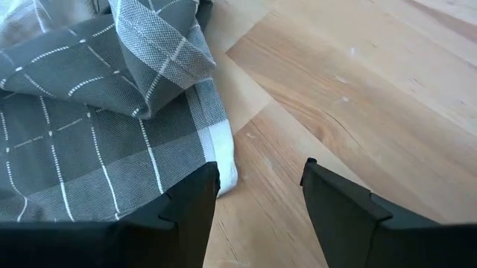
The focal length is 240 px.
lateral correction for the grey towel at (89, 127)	Left
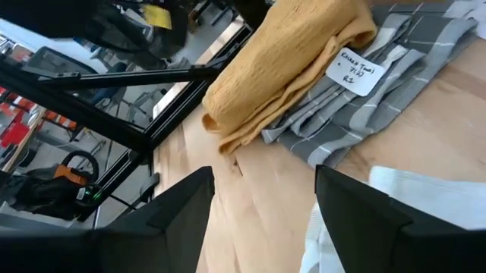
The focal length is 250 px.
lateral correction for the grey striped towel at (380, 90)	Right
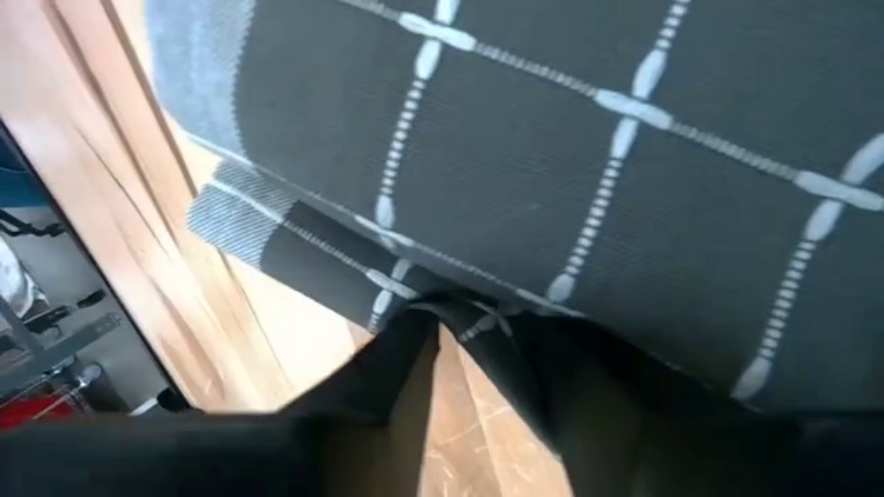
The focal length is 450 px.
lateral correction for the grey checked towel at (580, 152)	Right
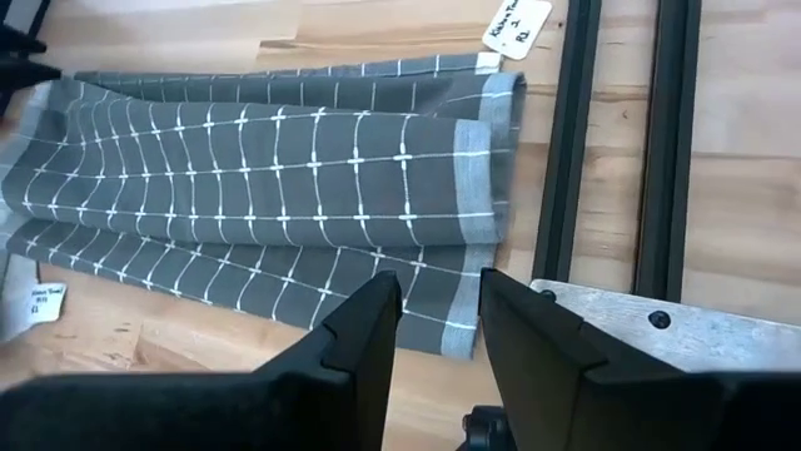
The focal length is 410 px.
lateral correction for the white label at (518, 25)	Right
